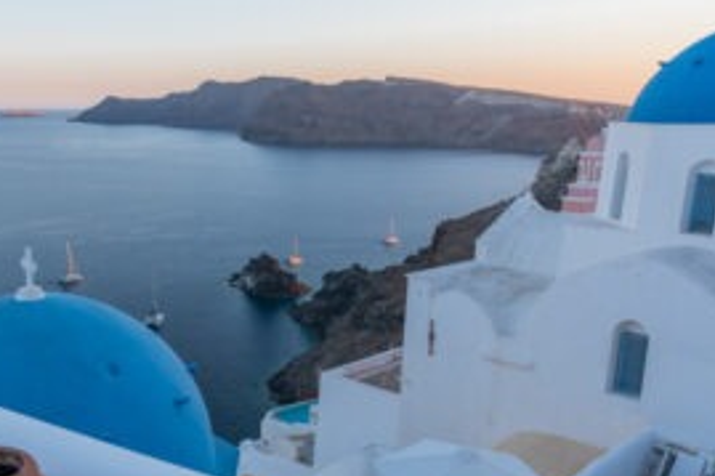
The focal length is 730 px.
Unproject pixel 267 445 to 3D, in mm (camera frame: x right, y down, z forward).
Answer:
(-2408, 5555, 19263)

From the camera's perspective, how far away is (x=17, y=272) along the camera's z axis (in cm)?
4171

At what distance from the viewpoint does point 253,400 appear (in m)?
31.8

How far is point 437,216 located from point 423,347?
6120 centimetres

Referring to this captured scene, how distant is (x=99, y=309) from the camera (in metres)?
6.25

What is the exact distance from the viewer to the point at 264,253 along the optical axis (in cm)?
5053

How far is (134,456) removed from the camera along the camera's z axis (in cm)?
264

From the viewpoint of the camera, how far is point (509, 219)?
62.1 feet

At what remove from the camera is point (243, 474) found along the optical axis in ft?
48.2

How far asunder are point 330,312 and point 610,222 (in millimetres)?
29490

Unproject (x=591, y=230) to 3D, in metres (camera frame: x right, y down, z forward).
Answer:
(3.72, -0.08, 13.52)

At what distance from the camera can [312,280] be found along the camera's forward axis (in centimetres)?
5050

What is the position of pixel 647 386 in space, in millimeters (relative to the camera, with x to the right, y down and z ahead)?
(3994, 2179, 11614)

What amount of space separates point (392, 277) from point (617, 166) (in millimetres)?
28982

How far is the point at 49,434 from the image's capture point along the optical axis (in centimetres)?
266
